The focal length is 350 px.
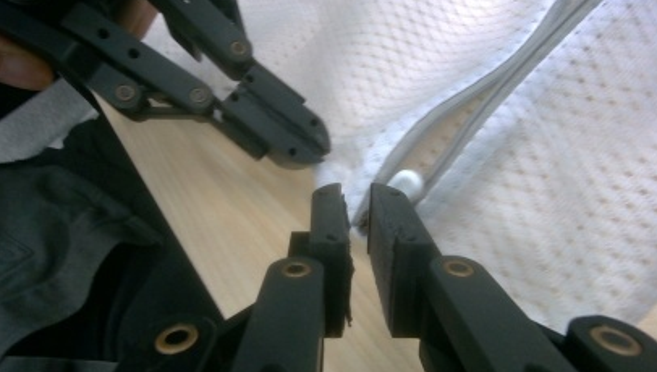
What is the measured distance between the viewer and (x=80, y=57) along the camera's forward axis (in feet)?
0.341

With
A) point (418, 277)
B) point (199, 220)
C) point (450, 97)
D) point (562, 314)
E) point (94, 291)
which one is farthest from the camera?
point (94, 291)

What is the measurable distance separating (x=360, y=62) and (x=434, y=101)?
0.050 m

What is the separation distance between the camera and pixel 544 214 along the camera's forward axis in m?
0.126

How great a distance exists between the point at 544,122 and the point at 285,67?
13.0 cm

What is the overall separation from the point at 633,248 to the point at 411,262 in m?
0.095

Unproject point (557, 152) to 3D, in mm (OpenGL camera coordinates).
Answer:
(84, 12, -130)

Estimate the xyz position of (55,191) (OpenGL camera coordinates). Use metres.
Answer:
(-0.231, -0.005, -0.292)

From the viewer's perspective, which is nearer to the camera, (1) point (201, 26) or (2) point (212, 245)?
(1) point (201, 26)

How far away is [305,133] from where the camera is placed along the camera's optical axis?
0.129m

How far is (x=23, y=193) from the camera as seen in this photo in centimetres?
28.8

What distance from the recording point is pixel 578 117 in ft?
0.426

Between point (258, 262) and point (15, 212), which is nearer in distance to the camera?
point (258, 262)

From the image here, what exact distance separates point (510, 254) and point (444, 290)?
81 mm

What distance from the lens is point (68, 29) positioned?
0.336 ft

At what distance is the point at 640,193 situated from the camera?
4.66 inches

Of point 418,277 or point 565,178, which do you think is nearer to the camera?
point 418,277

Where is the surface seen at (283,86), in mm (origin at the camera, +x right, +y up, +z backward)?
(-17, 37, -130)

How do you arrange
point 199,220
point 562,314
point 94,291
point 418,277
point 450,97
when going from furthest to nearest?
point 94,291, point 199,220, point 450,97, point 562,314, point 418,277

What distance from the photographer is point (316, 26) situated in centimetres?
19.9

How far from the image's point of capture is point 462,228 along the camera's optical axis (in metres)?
0.134

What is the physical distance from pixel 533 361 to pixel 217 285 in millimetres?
139

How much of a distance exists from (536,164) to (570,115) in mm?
22
